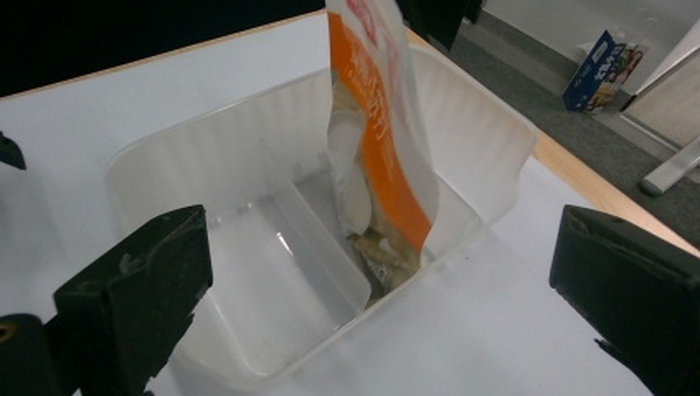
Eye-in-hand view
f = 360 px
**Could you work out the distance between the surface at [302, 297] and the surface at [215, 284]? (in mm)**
Roughly 62 millimeters in a straight line.

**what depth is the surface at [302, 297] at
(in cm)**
Estimated at 24.9 centimeters.

